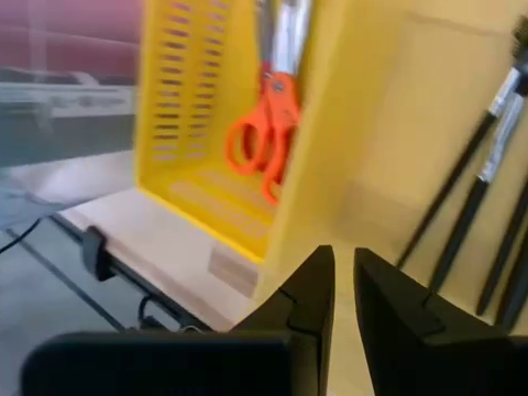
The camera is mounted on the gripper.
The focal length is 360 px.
<question>Which way in the frame, right or left, does the scissors at (264, 128) need to be nudged to align with the gripper?</question>
<answer>Right.</answer>
<question>which vertical way in the frame should the gripper move to stay clear of the scissors at (264, 128)?</question>
<answer>Down.</answer>
<question>Is 0.2 m forward too far, in the sense that the gripper's fingertips would go past the scissors at (264, 128)? (Y/N)</question>
<answer>Y.</answer>
